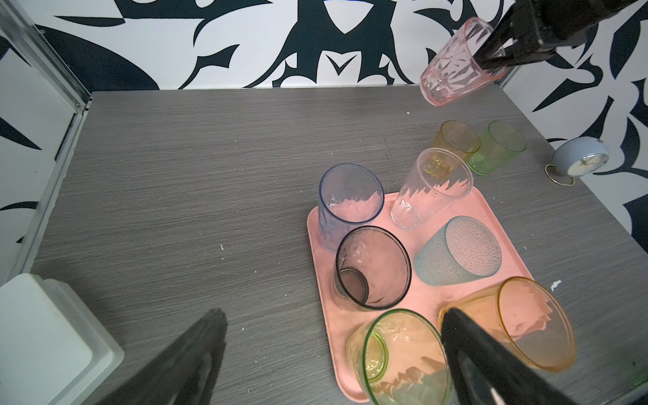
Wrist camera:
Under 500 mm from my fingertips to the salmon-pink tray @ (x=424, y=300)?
Yes

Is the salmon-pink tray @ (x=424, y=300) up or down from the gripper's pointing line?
Down

